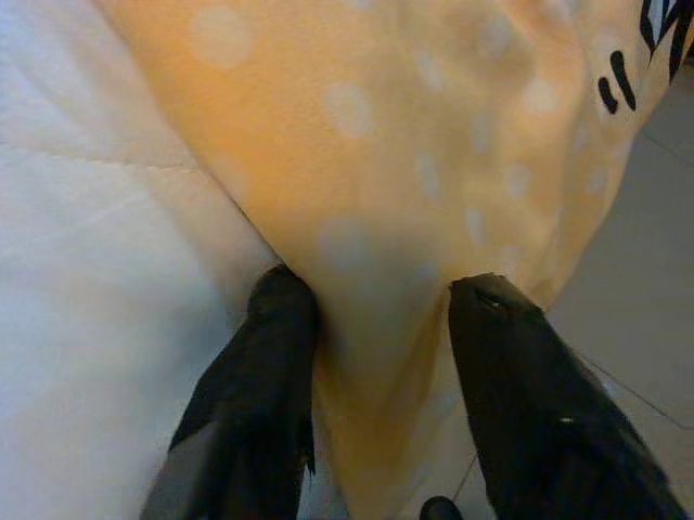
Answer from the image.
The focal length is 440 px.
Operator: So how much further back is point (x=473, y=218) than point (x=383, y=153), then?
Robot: 0.027 m
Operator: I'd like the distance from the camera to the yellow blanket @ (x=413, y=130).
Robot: 0.092 m
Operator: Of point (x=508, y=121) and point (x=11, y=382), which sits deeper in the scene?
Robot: point (x=508, y=121)
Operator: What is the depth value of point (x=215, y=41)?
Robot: 0.072 m
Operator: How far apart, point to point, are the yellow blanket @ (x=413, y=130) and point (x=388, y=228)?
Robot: 0.022 m
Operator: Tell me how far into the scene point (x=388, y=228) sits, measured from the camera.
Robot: 0.088 m
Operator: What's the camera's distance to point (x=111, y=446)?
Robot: 0.075 m
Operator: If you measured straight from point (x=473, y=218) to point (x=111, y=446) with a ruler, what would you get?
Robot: 0.091 m
